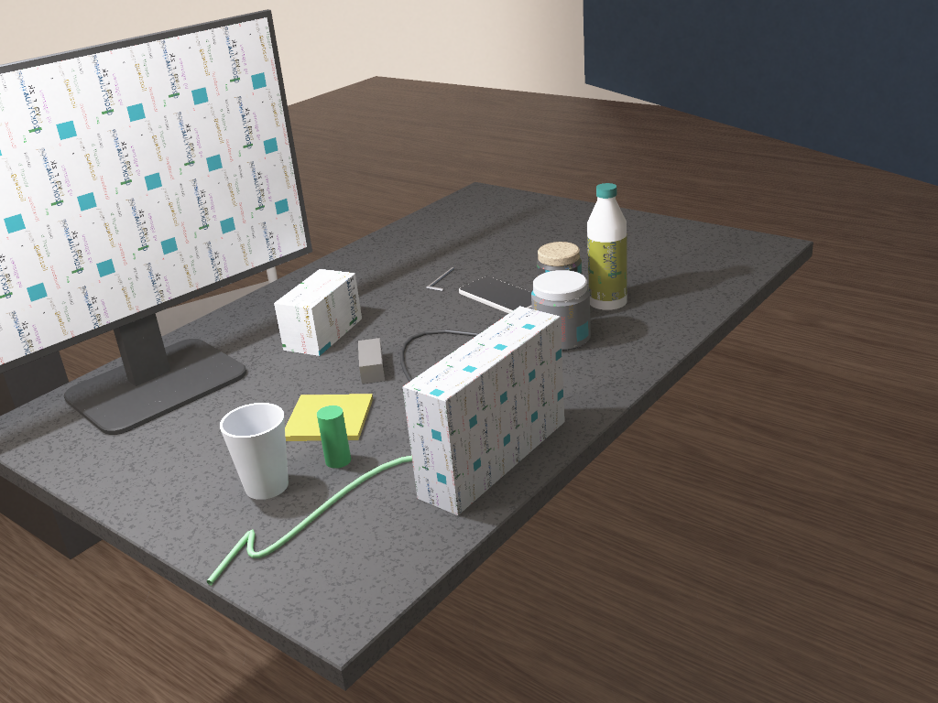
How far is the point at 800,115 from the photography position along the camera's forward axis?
5006 mm

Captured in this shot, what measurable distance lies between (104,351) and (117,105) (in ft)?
8.47

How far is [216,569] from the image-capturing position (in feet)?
3.32

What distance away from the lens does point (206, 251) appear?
137.1cm

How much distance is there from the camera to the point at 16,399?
231.1cm

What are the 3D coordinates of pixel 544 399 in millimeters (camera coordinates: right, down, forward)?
(91, 58, 1161)

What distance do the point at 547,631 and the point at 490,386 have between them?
128.0cm

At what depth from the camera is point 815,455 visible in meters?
2.68

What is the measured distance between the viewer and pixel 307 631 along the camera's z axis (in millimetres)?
931

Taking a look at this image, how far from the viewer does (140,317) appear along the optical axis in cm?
133.2

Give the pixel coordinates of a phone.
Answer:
(497, 294)

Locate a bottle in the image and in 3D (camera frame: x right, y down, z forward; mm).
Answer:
(606, 251), at (206, -150, 1436)

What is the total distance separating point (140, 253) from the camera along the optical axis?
130.3 centimetres

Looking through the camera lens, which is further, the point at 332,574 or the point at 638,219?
the point at 638,219

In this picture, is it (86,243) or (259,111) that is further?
(259,111)

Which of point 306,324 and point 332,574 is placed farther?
point 306,324

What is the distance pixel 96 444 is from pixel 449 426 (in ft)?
1.74

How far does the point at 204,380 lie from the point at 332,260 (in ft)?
1.48

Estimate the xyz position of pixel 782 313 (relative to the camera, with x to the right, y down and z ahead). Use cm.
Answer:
(112.1, -13.6, 343.5)
